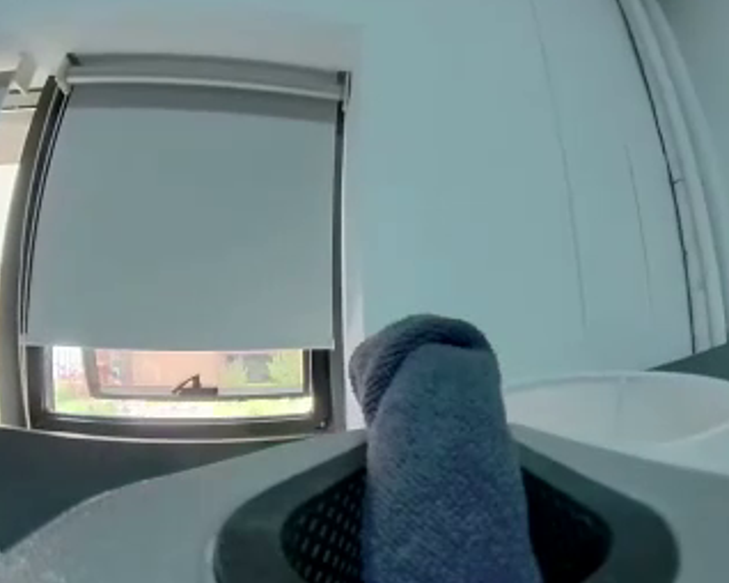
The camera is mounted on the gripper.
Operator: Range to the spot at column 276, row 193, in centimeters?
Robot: Approximately 76.0 cm
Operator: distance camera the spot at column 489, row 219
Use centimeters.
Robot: Approximately 65.5 cm
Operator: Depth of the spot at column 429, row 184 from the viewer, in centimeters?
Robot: Approximately 63.7 cm
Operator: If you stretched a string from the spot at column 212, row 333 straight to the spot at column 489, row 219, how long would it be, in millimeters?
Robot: Approximately 614 mm
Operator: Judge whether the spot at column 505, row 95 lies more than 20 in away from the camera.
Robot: Yes
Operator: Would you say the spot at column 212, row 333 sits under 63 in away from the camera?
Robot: Yes
